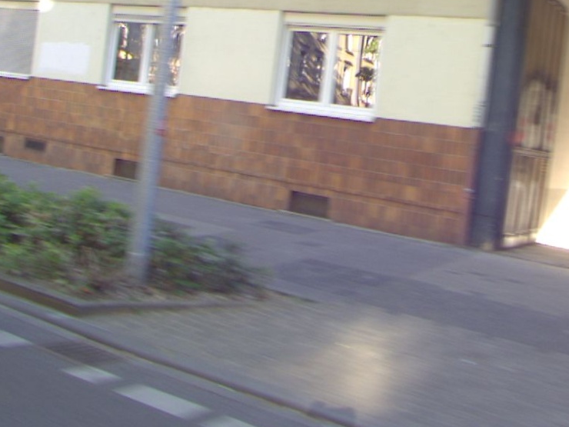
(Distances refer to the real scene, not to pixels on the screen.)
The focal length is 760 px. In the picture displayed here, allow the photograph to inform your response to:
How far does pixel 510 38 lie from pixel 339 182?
131 inches

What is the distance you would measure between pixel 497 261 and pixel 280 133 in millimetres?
4176

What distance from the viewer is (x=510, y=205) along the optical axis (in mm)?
10605

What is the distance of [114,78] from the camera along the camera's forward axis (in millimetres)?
14703

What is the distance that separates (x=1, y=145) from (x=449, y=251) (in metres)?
6.78

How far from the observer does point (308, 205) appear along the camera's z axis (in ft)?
40.4

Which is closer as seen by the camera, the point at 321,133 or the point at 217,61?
the point at 321,133

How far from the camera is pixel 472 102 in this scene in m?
10.6

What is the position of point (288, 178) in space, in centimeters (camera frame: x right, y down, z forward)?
(8, -56, 1231)

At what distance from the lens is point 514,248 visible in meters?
11.2

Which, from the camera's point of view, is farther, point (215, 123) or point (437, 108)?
point (215, 123)

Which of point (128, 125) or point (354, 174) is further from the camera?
point (128, 125)

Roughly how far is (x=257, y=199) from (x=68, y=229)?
16.8 ft

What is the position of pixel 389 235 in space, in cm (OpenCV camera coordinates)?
(156, 30, 1125)

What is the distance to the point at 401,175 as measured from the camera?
11222mm

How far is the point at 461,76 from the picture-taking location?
10.7 m

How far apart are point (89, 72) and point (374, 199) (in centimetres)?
663

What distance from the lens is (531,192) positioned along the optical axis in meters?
11.5

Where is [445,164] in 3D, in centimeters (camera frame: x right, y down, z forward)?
(234, -68, 1083)

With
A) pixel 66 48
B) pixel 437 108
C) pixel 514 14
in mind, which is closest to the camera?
pixel 514 14

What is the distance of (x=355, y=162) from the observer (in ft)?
38.2

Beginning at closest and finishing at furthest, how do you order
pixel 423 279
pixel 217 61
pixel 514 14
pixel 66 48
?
1. pixel 423 279
2. pixel 514 14
3. pixel 217 61
4. pixel 66 48

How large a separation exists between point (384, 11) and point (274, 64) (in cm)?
213
